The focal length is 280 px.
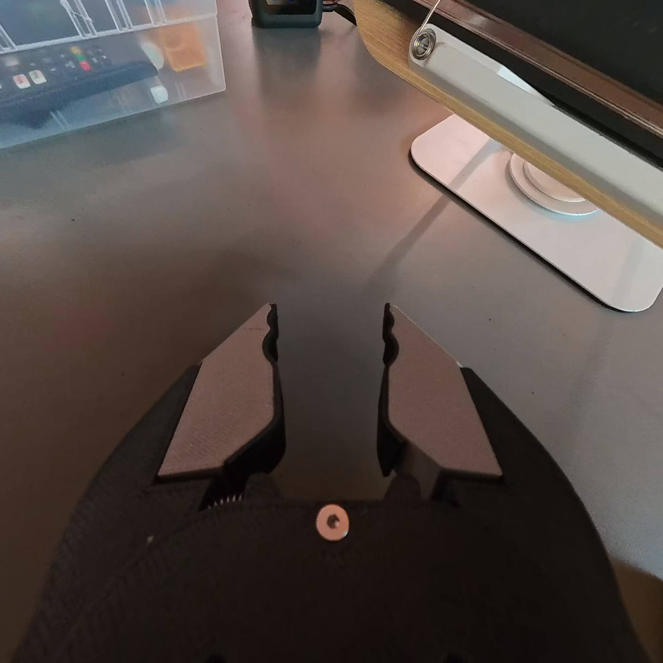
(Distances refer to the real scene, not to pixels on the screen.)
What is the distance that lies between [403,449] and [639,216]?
0.519 ft

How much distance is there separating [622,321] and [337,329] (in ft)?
0.677

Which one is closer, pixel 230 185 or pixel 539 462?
pixel 539 462

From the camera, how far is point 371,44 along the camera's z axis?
16.7 centimetres

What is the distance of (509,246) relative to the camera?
0.218 m

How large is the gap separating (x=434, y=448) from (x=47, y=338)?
8.21 inches

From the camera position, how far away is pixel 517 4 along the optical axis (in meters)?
0.128

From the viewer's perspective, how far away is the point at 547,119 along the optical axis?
125mm

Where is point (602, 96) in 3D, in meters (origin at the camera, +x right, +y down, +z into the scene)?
(0.119, -0.103, 0.122)

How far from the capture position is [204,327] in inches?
6.68

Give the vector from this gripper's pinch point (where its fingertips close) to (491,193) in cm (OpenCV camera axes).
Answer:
(13.5, -10.2, 8.1)

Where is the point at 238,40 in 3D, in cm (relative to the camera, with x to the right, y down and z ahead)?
(-9.8, -30.4, 29.1)

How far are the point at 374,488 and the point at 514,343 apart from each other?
13.0cm

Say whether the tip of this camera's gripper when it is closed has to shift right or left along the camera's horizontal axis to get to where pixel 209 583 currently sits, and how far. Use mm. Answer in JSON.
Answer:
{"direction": "left", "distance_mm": 18}

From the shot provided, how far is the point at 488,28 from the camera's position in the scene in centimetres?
13.5

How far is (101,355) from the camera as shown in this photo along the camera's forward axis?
0.157 meters

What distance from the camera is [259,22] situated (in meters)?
0.299

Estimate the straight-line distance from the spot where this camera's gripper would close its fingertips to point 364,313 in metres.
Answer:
0.038

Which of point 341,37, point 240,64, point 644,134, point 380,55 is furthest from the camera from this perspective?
point 341,37

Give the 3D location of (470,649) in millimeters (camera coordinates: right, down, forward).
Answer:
(19, 43, 37)

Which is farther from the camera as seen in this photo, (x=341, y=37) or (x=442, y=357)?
(x=341, y=37)

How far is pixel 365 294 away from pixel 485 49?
0.447 ft

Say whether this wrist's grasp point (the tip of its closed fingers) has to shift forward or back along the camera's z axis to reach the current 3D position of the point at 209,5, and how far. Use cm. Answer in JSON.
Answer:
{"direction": "forward", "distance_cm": 5.0}

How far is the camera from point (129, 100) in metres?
0.224

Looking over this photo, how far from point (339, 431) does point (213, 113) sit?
283mm

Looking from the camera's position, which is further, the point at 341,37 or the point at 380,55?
the point at 341,37

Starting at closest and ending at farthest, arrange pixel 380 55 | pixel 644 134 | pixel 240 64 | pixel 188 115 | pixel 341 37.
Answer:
pixel 644 134 → pixel 380 55 → pixel 188 115 → pixel 240 64 → pixel 341 37
